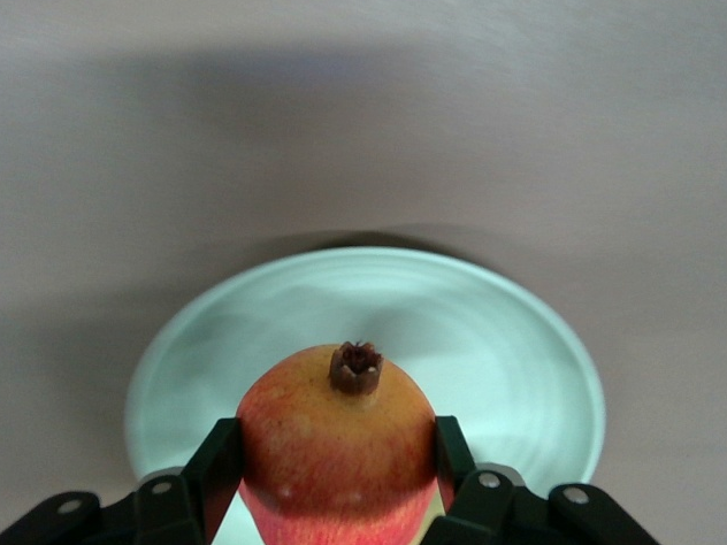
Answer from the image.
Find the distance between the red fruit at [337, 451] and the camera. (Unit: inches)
Around 5.6 inches.

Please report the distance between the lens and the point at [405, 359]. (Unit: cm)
Around 22.1 centimeters.

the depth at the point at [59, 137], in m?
Around 0.179 meters.

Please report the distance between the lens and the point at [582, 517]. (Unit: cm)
Around 9.5 centimeters.

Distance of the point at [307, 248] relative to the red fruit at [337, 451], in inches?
Around 3.6 inches.

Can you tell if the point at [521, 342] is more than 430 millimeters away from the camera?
No.

